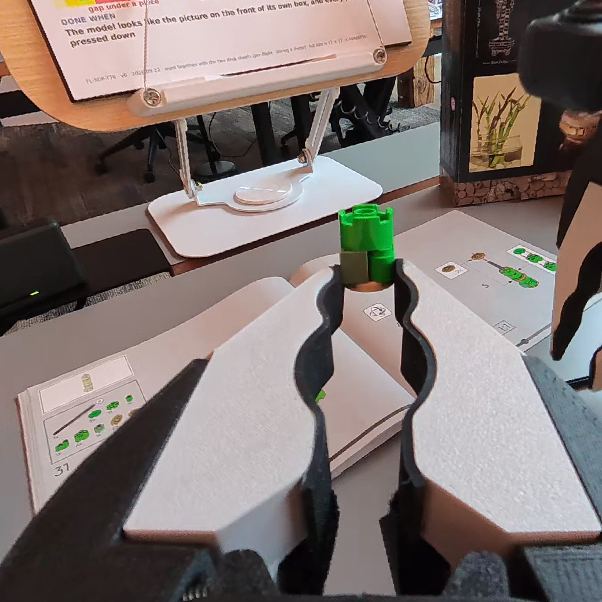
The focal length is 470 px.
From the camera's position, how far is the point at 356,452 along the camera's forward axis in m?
0.24

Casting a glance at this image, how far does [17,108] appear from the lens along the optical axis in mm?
1420

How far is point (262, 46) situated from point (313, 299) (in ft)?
1.09

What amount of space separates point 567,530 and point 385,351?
24.3 centimetres

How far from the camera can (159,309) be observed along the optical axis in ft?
1.27

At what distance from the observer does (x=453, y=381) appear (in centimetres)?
8.5

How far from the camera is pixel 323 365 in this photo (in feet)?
0.36

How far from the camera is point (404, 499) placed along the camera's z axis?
218mm

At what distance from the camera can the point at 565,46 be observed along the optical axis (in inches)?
5.40

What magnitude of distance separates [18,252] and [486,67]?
1.335 feet

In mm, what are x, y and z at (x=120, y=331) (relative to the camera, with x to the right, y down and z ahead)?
(-130, 23, 372)

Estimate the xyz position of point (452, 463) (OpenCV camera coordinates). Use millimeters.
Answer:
(24, 26, 70)

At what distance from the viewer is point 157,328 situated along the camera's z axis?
0.37 metres

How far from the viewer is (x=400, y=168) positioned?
557 millimetres

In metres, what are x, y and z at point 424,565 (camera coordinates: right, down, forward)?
(0.055, 0.115, 0.195)
